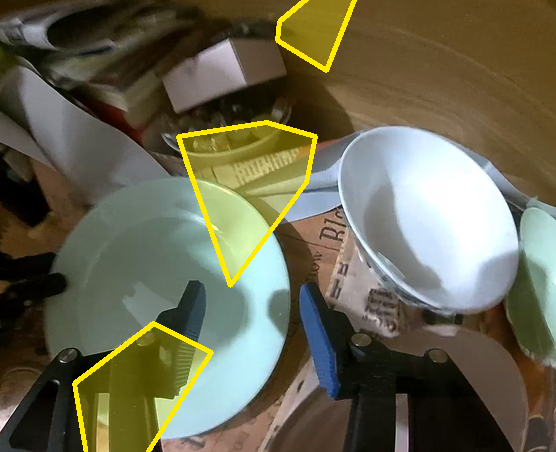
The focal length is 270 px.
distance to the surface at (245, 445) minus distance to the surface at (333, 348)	42 mm
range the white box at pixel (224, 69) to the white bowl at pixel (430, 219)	189 mm
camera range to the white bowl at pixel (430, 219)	190 mm
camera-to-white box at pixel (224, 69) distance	150 mm
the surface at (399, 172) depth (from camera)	198 mm
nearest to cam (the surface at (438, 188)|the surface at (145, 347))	The surface at (145, 347)
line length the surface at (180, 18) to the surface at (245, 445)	318 mm
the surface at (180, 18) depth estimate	164 mm
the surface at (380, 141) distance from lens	182 mm
